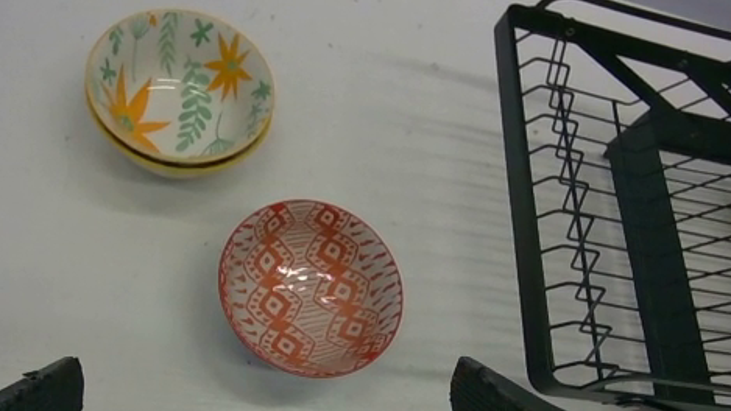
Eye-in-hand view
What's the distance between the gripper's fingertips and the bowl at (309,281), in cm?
28.0cm.

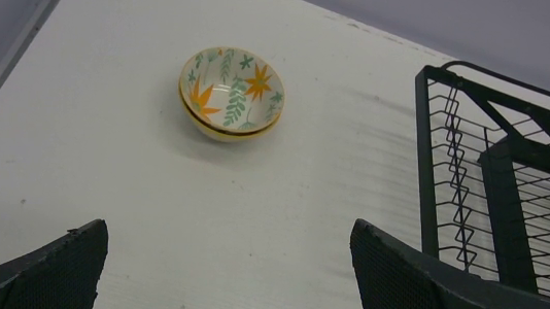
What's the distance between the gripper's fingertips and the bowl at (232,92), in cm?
38.3cm.

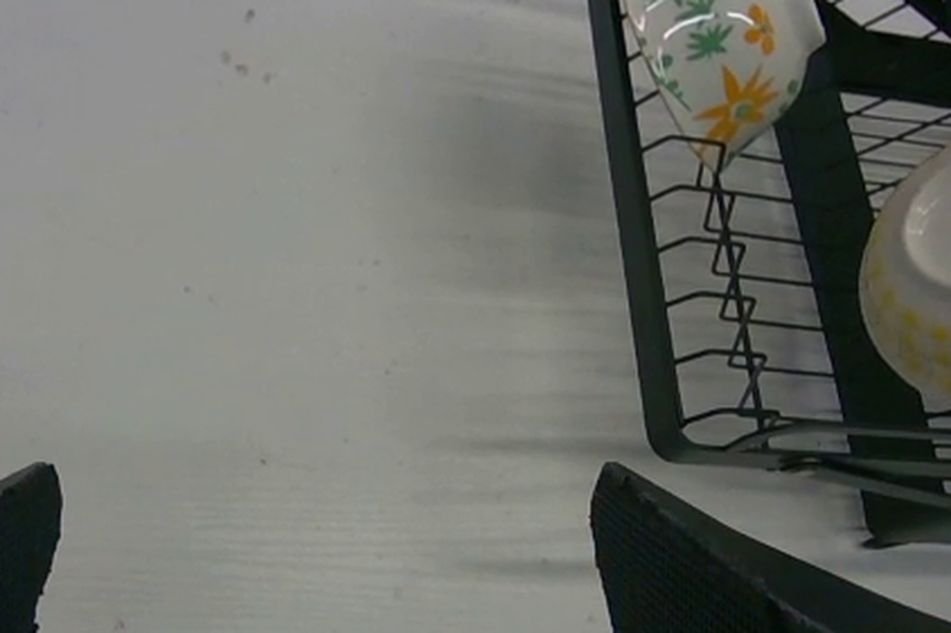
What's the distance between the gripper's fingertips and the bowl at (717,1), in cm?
28.3cm.

